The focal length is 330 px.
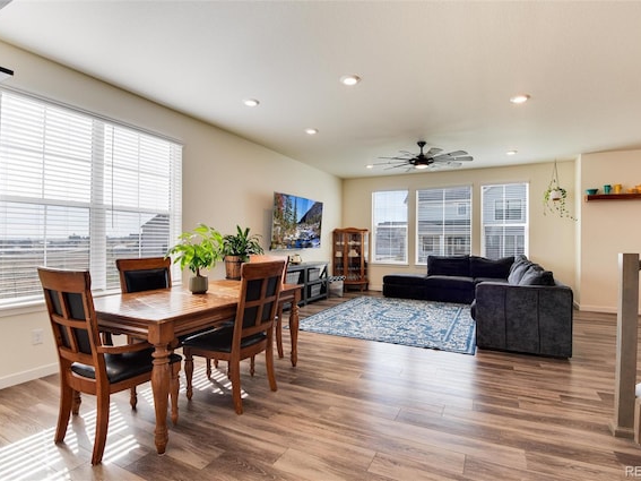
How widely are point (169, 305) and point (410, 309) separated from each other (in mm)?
4103

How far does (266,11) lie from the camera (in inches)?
87.4

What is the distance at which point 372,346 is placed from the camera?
143 inches

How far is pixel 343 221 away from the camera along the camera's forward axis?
8.22m

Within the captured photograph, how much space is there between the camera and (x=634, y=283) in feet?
6.31

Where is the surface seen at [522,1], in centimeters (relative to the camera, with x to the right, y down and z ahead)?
(127, -149, 201)

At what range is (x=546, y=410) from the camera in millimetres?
2255

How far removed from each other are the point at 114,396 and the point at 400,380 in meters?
2.26

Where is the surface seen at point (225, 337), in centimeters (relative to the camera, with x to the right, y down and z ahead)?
(-69, 71, 247)

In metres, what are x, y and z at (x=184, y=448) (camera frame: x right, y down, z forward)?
(-0.77, 1.19, 1.94)

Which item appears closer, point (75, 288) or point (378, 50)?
point (75, 288)

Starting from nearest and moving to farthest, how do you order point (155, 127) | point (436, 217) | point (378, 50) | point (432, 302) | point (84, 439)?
1. point (84, 439)
2. point (378, 50)
3. point (155, 127)
4. point (432, 302)
5. point (436, 217)

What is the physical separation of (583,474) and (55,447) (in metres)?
2.87

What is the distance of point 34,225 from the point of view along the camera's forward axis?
9.78 ft

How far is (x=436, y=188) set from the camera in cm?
710

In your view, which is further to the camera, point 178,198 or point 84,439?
point 178,198

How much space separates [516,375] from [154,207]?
413 centimetres

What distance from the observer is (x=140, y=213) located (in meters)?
3.82

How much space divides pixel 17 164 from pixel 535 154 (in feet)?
22.4

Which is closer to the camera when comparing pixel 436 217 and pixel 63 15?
pixel 63 15

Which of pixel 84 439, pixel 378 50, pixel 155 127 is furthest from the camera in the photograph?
pixel 155 127

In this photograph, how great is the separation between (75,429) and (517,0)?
12.6ft

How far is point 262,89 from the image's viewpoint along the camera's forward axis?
11.2ft
